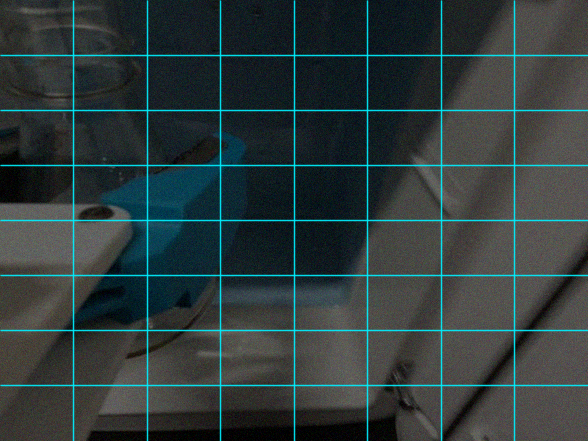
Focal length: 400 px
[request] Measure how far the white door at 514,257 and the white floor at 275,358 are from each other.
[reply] Looks like 186 mm.
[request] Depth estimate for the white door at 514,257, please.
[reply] Somewhere near 163 mm.
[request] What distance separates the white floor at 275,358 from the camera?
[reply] It's 293 mm away.
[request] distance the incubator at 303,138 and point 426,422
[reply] Around 251 mm, point to point.
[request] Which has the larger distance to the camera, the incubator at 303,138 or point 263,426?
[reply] The incubator at 303,138.
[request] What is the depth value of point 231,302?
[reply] Depth: 327 mm.
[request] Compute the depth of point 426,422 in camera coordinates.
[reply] 236 mm or so.
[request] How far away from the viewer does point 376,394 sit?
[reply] Close to 265 mm.
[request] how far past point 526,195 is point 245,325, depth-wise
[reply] Looks like 158 mm.
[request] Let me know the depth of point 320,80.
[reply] Estimated at 345 mm.
